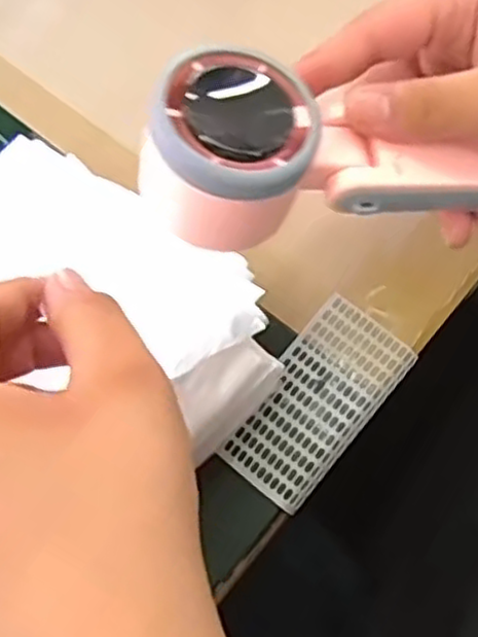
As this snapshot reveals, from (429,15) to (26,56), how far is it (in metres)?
0.259

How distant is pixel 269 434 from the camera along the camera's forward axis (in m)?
0.349

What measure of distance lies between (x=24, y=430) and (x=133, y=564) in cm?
4.7

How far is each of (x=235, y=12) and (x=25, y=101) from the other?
129 millimetres

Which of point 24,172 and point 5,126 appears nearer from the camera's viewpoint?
point 24,172

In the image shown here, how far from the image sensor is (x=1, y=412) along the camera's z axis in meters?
0.212

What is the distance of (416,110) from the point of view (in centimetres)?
26.0

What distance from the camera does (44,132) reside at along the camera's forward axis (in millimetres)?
422

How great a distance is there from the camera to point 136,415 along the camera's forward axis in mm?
227

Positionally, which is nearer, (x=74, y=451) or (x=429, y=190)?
(x=74, y=451)

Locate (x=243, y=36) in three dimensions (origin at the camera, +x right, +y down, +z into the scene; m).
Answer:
(0.004, -0.163, 0.425)

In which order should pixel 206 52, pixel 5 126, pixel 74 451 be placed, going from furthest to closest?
1. pixel 5 126
2. pixel 206 52
3. pixel 74 451

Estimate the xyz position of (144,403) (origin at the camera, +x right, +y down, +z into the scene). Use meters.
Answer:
(-0.027, 0.026, 0.230)

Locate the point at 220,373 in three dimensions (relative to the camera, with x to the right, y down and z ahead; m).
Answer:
(-0.006, 0.023, 0.314)

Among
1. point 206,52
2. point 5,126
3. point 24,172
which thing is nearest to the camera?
point 206,52

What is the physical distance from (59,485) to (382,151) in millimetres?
162

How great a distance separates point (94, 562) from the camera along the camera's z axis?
20.2cm

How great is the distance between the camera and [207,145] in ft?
0.787

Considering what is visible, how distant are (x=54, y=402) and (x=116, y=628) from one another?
64 millimetres

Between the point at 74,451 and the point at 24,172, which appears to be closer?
the point at 74,451

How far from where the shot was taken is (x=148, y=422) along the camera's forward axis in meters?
0.228

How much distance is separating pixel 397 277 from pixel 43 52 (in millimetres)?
238

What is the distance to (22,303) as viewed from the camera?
0.873 ft
